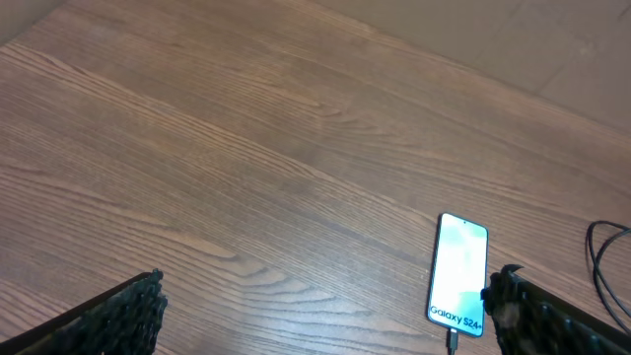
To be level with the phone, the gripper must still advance 26 centimeters.
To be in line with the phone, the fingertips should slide 20 centimeters right.
